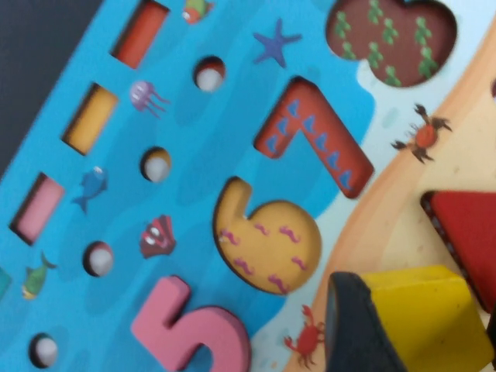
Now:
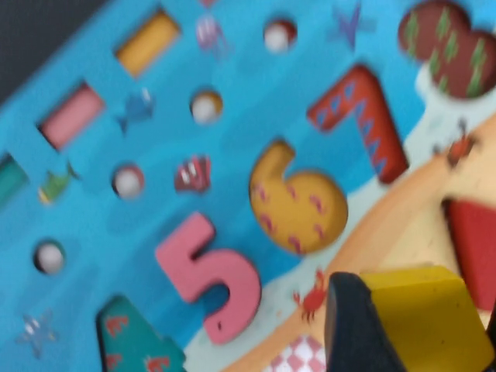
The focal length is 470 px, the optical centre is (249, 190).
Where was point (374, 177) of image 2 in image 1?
[341, 192]
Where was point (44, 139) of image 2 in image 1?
[19, 237]
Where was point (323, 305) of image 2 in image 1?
[319, 343]
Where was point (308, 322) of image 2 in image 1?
[307, 366]
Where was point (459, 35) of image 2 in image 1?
[395, 15]
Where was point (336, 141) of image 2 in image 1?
[291, 164]
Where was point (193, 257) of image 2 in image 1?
[169, 324]
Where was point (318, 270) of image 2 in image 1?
[305, 307]
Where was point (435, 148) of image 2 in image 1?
[398, 144]
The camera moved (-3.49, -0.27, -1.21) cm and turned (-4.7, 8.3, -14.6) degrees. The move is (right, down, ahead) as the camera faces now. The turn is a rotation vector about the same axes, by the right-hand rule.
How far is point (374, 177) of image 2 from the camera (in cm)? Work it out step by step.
In image 1: (341, 192)
Lens distortion: small
With the camera's turn undone = (341, 192) rotated by (4.7, -8.3, 14.6) degrees = (274, 168)
Parallax in x = 274 - 374 = -100 px
Pixels from centre = 274 - 249 = 25 px
Depth = (focal length · move right - pixels from centre · move ahead) / parallax = (470 · (-3.49) - 25 · (-1.21)) / (-100) = (-1640.3 - (-30.25)) / (-100) = -1610.05 / (-100) = 16.1 cm
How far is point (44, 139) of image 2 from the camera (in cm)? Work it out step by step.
In image 1: (19, 237)
Lens distortion: small
With the camera's turn undone = (19, 237) rotated by (4.7, -8.3, 14.6) degrees = (-72, 127)
Parallax in x = -72 - 44 = -116 px
Pixels from centre = -72 - 249 = -321 px
Depth = (focal length · move right - pixels from centre · move ahead) / parallax = (470 · (-3.49) - (-321) · (-1.21)) / (-116) = (-1640.3 - 388.41) / (-116) = -2028.71 / (-116) = 17.5 cm
